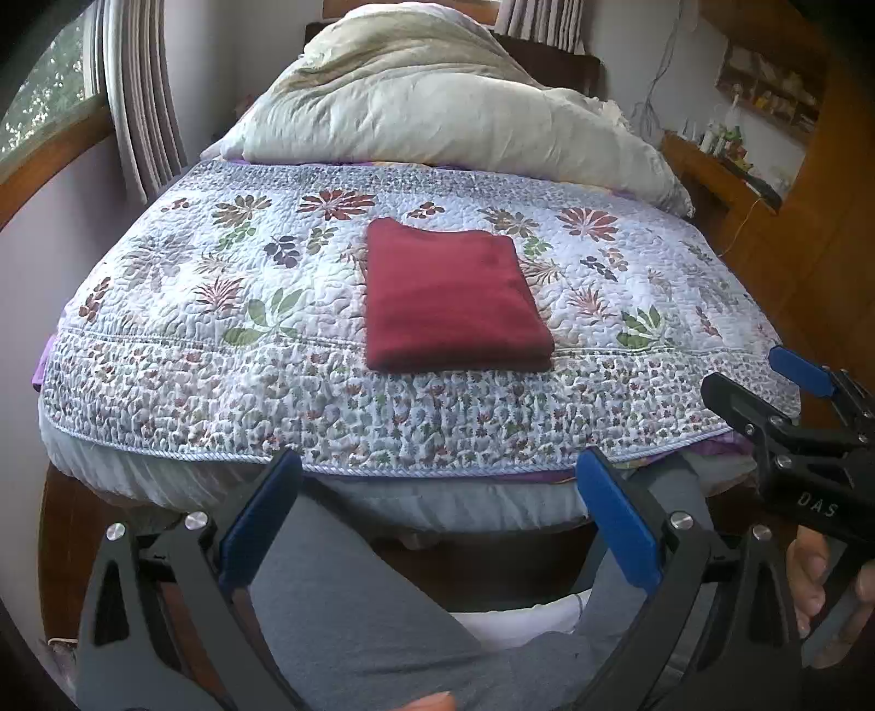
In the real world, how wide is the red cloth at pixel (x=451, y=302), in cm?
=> approximately 23.1 cm
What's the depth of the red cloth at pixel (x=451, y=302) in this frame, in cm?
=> approximately 42.5 cm
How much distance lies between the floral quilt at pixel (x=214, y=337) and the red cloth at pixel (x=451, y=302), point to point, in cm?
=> approximately 33.9 cm
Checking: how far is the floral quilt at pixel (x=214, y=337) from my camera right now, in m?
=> approximately 0.401 m
